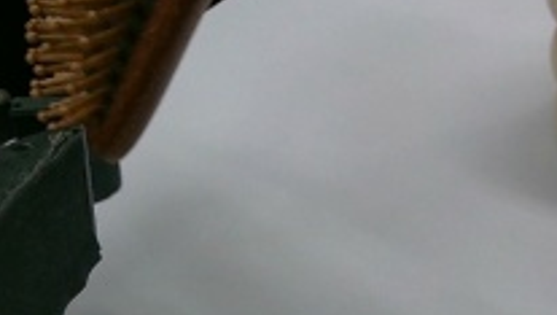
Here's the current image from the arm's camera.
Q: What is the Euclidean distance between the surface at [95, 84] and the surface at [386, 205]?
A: My estimate is 16.3 cm.
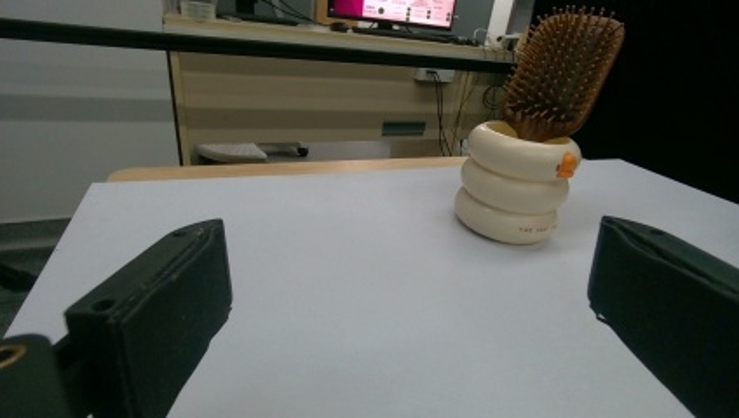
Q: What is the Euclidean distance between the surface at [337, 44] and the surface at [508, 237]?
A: My estimate is 118.7 cm.
